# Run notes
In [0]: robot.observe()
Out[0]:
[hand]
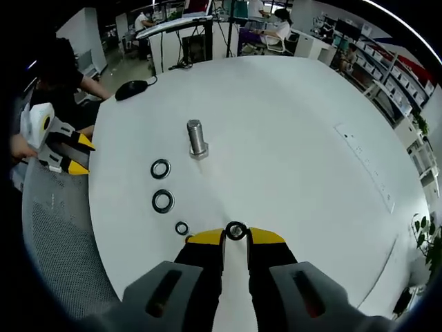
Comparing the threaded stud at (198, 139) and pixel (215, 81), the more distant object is pixel (215, 81).
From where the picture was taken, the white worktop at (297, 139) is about 26.3 cm away.
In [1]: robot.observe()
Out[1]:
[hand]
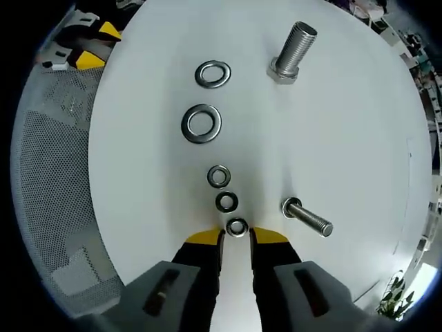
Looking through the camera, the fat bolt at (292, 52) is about 8.4 cm away.
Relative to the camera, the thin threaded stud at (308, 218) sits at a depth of 8.1 cm.
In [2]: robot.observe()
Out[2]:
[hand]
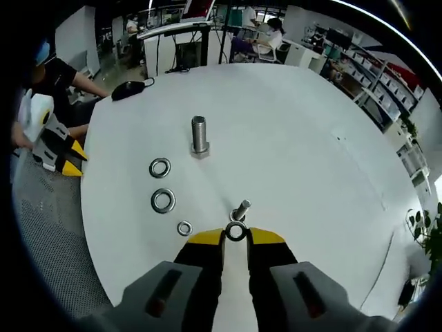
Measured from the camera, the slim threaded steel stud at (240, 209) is 14.1 cm away.
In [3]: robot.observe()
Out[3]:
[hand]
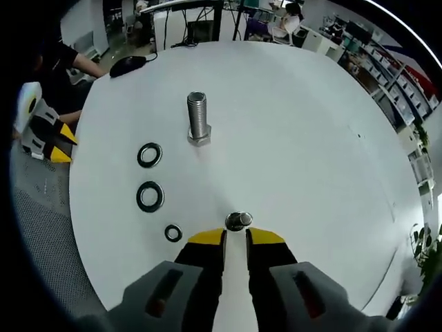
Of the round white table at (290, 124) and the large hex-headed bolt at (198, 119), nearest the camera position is the large hex-headed bolt.
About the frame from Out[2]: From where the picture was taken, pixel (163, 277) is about 4.4 cm away.
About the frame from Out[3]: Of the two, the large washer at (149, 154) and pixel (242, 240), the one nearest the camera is pixel (242, 240).
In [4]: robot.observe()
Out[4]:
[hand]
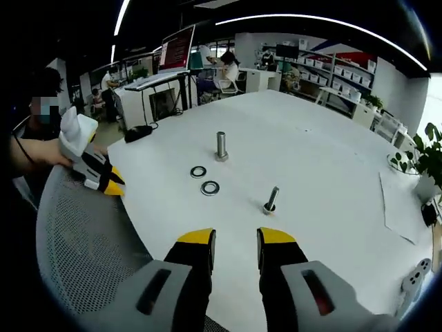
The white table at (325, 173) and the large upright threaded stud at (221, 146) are 26.4 cm apart.
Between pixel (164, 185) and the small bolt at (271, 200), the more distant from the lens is pixel (164, 185).
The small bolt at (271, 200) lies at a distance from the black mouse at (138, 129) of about 47.9 cm.
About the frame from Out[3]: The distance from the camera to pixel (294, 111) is 23.2 cm.
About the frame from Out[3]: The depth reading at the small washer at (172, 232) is 13.2 cm.
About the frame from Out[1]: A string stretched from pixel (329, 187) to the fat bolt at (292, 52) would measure 12.9 cm.
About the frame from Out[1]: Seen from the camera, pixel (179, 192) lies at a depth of 12.1 cm.
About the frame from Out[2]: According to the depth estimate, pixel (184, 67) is 41.1 cm from the camera.
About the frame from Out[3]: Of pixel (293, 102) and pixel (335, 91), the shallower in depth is pixel (293, 102).
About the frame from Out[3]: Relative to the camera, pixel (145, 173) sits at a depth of 15.5 cm.
